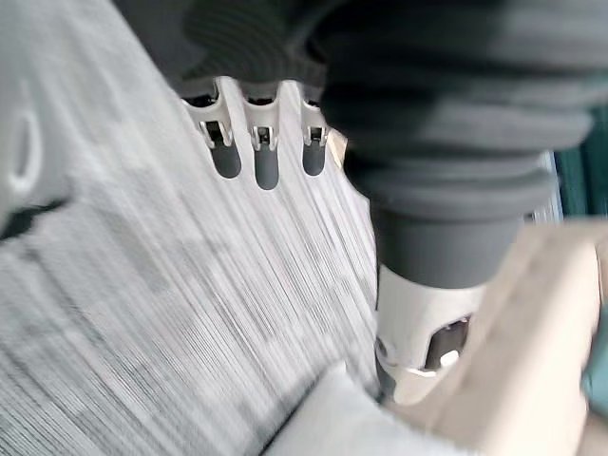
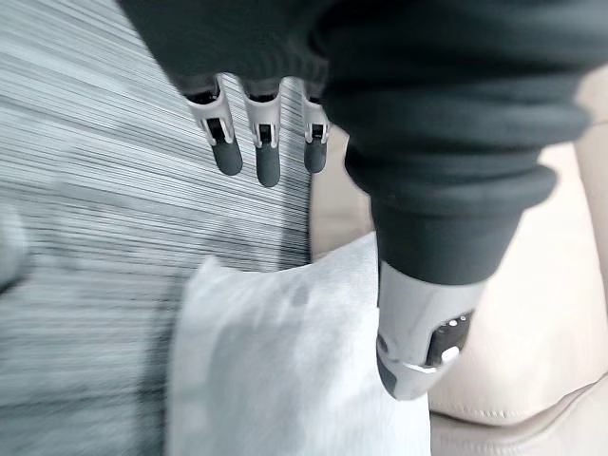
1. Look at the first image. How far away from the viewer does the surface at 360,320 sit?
approx. 89.3 centimeters
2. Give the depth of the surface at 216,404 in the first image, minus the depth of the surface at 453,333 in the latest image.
54.8 centimeters
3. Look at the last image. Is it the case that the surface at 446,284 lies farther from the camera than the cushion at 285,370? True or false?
false
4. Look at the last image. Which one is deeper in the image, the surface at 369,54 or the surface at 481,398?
the surface at 481,398
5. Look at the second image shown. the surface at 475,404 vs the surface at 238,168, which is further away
the surface at 475,404
